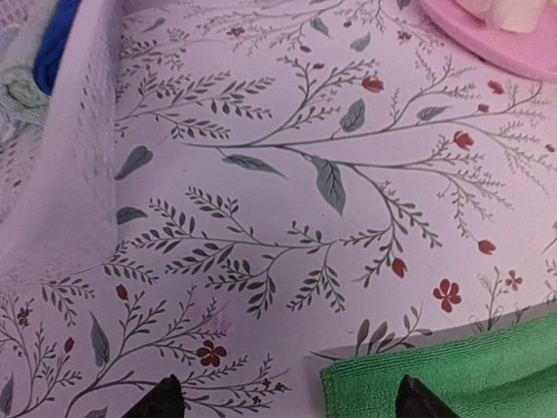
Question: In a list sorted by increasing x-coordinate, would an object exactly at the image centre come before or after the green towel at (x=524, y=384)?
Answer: Before

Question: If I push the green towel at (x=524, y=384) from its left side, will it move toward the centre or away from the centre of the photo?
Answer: Away from the centre

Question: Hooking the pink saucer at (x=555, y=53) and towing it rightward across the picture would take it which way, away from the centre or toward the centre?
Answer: Away from the centre

